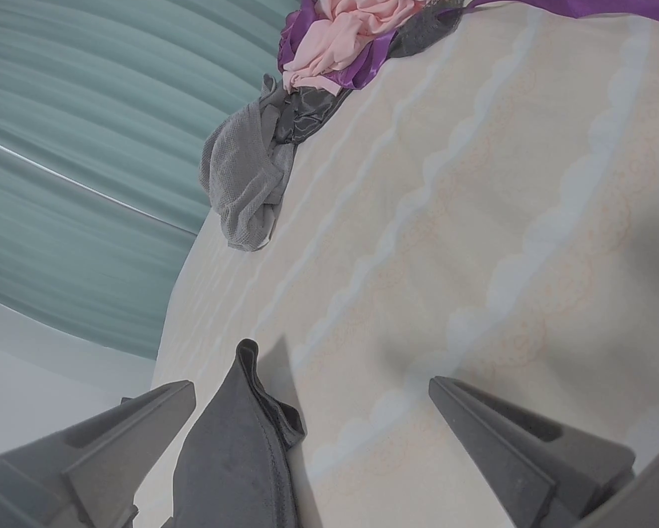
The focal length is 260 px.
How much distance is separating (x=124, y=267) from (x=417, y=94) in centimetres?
213.0

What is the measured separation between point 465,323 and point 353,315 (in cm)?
7.2

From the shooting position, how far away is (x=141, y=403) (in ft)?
0.203

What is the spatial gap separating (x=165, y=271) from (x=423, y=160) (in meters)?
2.024

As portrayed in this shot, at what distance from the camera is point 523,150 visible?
0.103 m

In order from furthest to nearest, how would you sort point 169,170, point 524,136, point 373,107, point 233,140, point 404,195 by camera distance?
point 169,170, point 233,140, point 373,107, point 404,195, point 524,136

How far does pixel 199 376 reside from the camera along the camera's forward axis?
1.213ft

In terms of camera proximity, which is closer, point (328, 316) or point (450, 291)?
point (450, 291)

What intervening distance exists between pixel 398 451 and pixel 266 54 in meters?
1.637

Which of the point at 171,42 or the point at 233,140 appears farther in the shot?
the point at 171,42

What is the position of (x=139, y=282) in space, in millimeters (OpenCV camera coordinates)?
(-1470, 157, 1696)

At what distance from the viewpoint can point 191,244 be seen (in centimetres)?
164.0

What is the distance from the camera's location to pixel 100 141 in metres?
1.056

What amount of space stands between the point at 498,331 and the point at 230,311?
0.334 metres

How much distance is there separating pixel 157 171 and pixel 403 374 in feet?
5.572

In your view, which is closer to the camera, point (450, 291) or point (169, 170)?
point (450, 291)

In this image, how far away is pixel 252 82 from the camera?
119.8cm

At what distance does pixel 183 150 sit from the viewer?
128.3 cm

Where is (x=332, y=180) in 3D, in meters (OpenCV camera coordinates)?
(0.004, -0.081, 0.246)

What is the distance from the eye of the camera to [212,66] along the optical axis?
1071 millimetres

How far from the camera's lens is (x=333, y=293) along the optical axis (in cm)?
18.4

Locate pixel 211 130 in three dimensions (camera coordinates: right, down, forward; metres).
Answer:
(-0.661, -0.760, 1.268)

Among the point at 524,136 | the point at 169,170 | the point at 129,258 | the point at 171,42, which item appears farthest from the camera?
the point at 129,258
